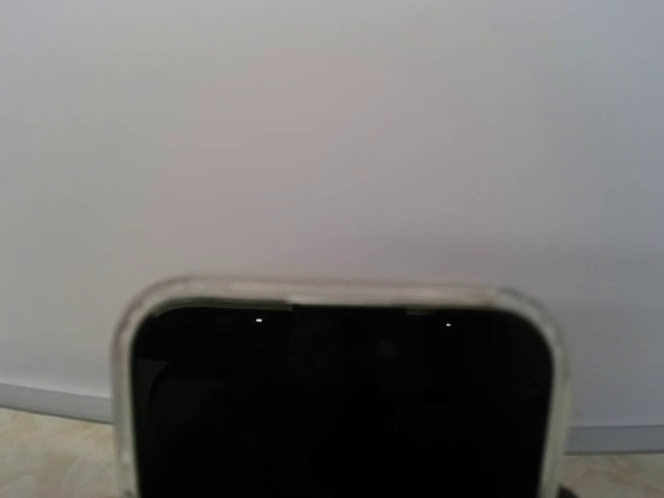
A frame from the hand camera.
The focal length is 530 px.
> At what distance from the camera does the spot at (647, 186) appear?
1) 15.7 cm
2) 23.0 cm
2
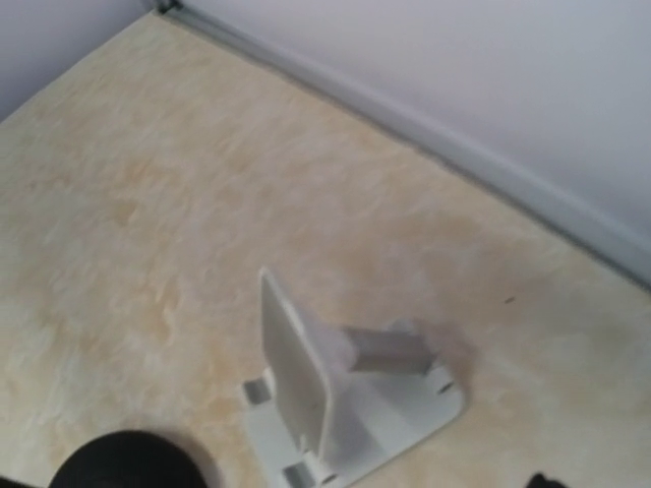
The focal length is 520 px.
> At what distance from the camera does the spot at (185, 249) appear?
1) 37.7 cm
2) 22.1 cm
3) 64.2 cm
1
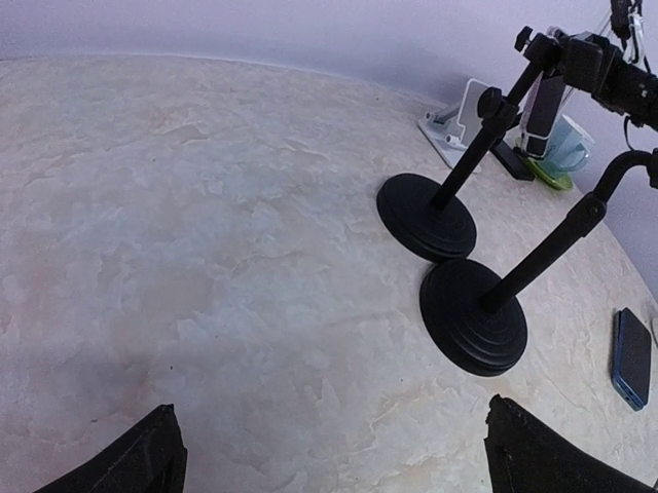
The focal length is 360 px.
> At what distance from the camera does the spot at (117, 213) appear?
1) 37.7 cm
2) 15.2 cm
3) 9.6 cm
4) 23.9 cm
4
